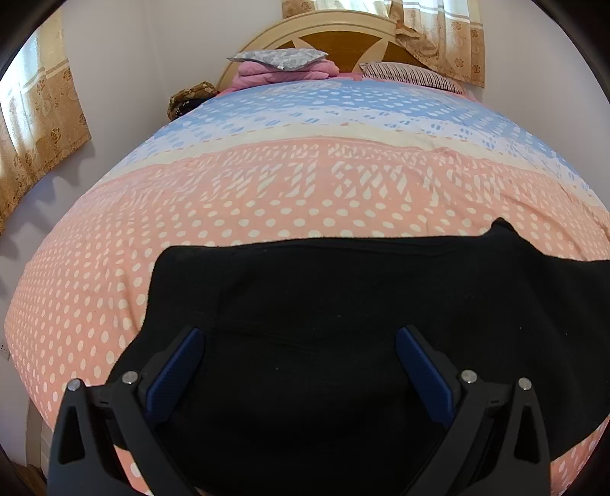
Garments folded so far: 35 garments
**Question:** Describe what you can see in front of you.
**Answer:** A black piece of fabric lies on a bed with a pink, cream and blue patterned cover, with your two gripper fingers in front of it and pillows, folded pink bedding and curtains in the background.

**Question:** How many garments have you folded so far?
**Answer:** I have folded 35 garments so far.

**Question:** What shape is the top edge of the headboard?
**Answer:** A rounded arch

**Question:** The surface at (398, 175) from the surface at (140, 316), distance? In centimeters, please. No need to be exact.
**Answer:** 27 cm.

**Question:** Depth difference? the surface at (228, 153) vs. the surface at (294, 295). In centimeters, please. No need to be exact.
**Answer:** 19 cm.

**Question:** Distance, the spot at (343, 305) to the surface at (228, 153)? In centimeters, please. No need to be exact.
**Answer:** 29 cm.

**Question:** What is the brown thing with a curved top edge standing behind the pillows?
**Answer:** It is the headboard of a bed.

